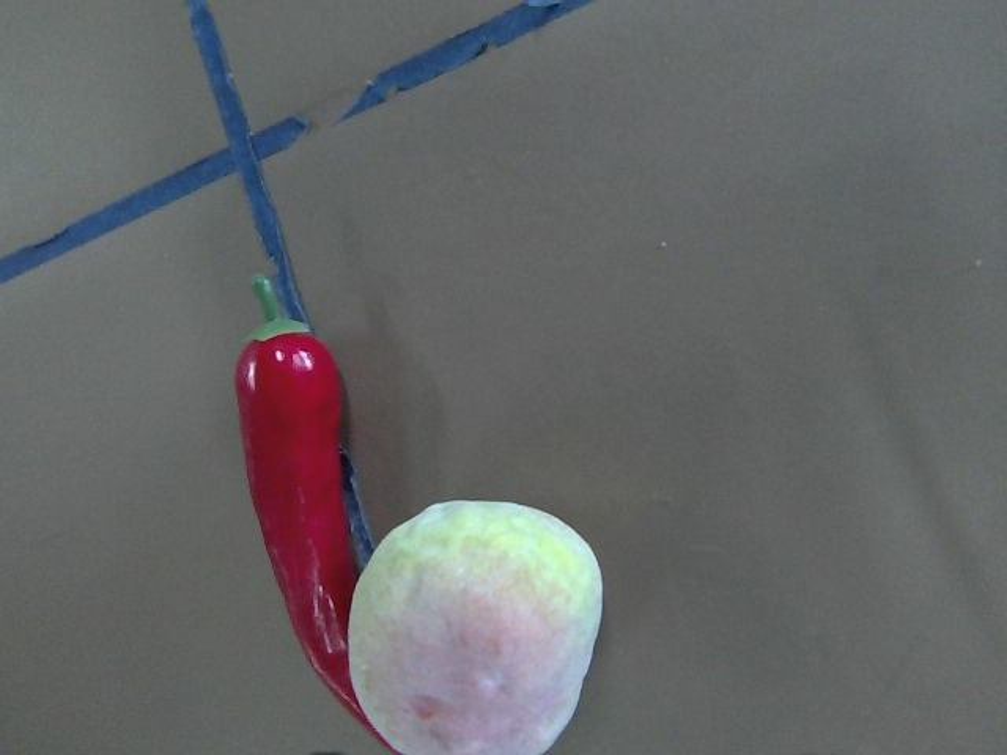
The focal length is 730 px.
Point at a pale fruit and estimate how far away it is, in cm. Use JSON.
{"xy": [477, 612], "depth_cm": 19.0}
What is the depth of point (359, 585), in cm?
21.4
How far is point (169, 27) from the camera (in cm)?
28.1
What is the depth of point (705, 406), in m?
0.234
